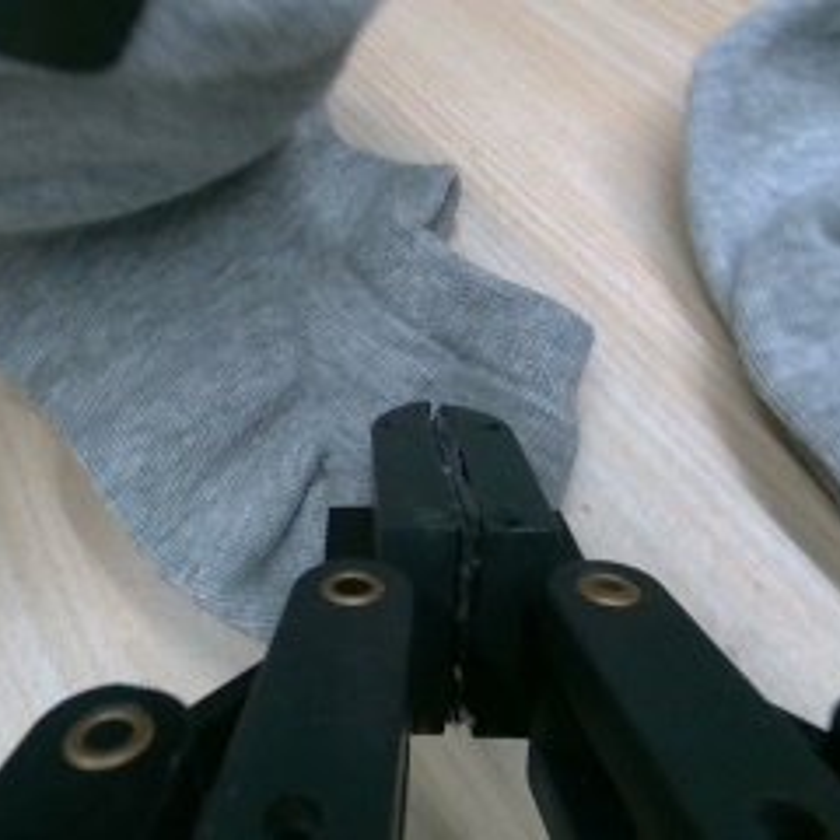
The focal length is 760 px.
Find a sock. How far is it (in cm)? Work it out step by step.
Location: (183, 260)
Edges: (39, 401), (390, 165)
Apparent size = sqrt((390 - 39)^2 + (401 - 165)^2) = 423 px
Real size ≈ 7.7 cm
Distance from the camera = focal length * real size / apparent size = 760 * 7.7 / 423 = 13.8 cm
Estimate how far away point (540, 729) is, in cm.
7.4
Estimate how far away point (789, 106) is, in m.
0.137
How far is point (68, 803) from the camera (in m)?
0.049
